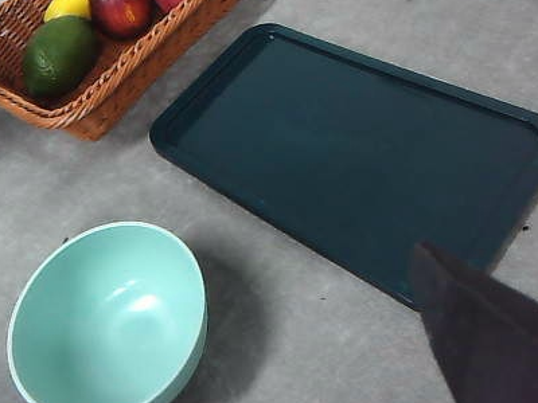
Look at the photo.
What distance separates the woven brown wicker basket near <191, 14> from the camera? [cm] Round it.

about 51 cm

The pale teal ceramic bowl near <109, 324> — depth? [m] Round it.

about 0.40 m

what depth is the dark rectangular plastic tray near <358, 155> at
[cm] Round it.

about 43 cm

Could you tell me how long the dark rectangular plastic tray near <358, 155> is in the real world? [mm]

about 270 mm

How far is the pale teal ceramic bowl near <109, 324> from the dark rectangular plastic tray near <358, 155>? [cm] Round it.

about 21 cm

